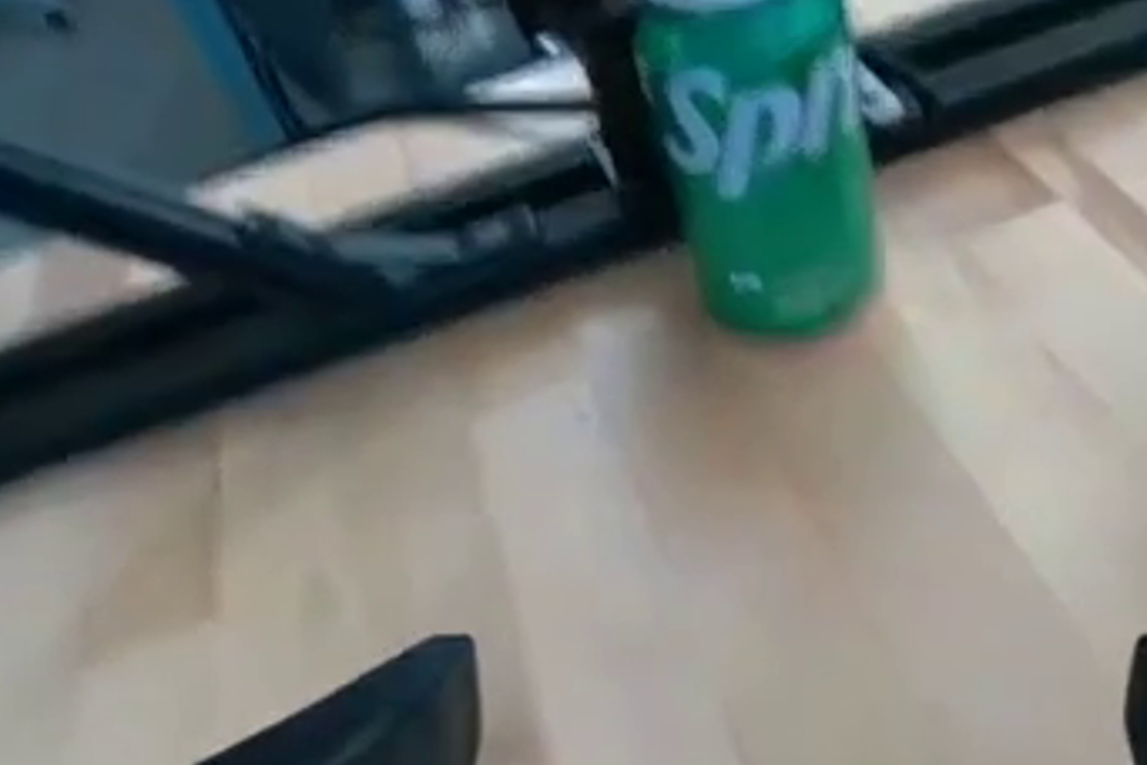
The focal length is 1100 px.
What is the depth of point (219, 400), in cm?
42.8
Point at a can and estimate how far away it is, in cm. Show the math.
Pixel: (746, 45)
Endpoints: (661, 141), (859, 107)
Span in the image = √((859 − 661)² + (141 − 107)²) = 201 px
Actual span ≈ 6.1 cm
Depth = focal length × actual span ÷ span in the image = 1100 × 6.1 ÷ 201 = 33.4 cm
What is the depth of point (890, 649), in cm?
29.4
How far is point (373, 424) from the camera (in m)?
0.406
